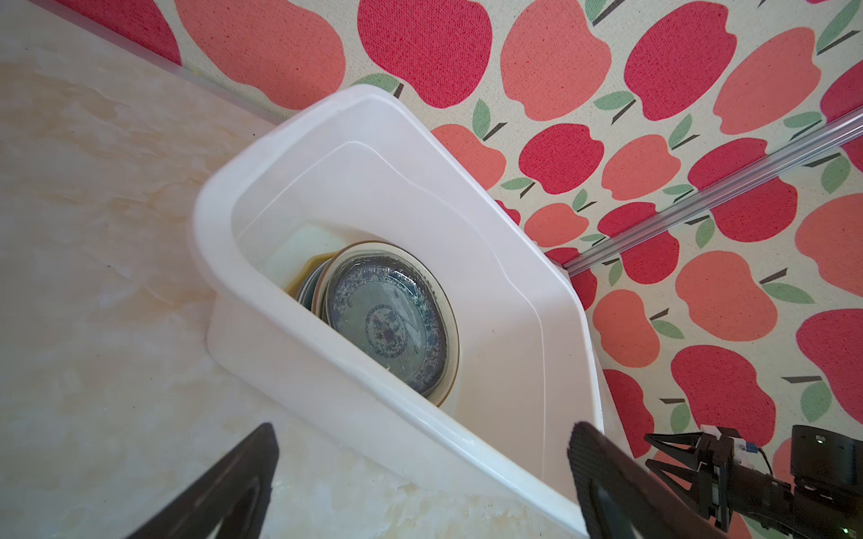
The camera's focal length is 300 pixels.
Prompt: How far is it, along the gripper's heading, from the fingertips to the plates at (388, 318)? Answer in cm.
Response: 20.4 cm

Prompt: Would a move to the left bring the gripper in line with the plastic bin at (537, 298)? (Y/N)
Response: N

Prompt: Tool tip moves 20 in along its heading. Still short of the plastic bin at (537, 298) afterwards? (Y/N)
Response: N

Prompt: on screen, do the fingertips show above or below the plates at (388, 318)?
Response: below

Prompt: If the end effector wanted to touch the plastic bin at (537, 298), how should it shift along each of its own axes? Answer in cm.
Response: 13.4 cm right; 11.0 cm down; 24.4 cm forward

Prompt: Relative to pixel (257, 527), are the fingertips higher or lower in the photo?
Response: higher

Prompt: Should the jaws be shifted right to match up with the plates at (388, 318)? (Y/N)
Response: N

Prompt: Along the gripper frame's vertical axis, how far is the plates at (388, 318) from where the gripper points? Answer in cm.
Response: 10.8 cm down

